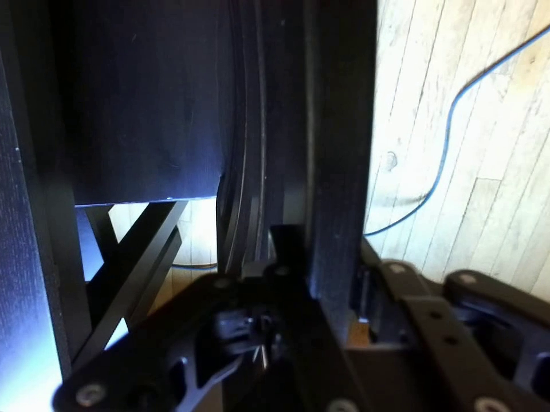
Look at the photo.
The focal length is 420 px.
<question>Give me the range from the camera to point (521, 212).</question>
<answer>about 120.4 centimeters</answer>
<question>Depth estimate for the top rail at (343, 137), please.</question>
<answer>about 11.5 centimeters</answer>
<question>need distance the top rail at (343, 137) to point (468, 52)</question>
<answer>about 106.9 centimeters</answer>
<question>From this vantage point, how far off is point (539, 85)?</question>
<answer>about 105.4 centimeters</answer>
